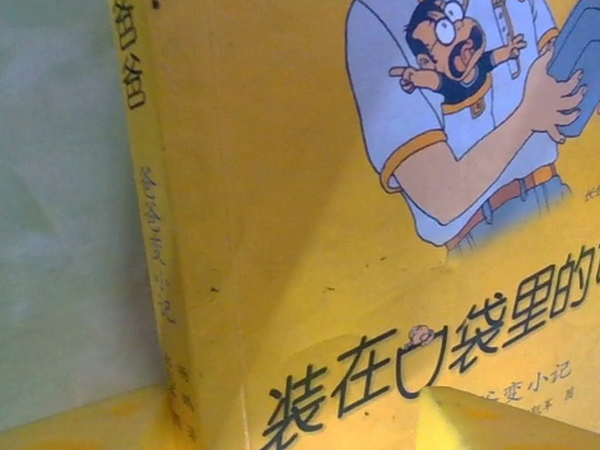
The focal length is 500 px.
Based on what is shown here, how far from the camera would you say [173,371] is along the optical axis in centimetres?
8.2

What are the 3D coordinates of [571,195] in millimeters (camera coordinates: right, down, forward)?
(60, -6, 110)

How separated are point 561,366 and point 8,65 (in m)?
0.14

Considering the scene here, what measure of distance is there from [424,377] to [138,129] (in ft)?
0.24

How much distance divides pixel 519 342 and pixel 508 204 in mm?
35

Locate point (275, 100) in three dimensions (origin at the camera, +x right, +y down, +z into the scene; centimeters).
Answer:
(-0.4, -1.8, 7.2)

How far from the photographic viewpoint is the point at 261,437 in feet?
0.29

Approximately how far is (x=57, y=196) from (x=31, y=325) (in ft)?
0.07

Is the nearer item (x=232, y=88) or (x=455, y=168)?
(x=232, y=88)

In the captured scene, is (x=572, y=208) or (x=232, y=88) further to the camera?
(x=572, y=208)

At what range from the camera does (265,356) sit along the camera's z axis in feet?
0.27

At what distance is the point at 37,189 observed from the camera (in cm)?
7.5

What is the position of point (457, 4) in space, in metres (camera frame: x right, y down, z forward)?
(0.026, -0.037, 0.083)

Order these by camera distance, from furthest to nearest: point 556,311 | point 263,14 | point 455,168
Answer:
point 556,311 → point 455,168 → point 263,14

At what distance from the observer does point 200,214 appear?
7.1 cm

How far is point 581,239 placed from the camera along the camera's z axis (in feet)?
0.38

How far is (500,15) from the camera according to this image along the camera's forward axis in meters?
0.09

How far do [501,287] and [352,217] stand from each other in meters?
0.04

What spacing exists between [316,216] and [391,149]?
0.02 metres

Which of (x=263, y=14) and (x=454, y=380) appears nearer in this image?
(x=263, y=14)

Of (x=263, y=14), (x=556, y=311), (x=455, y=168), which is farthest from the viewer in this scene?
(x=556, y=311)

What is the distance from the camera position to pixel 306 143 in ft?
0.25

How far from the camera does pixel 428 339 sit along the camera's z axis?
101 mm
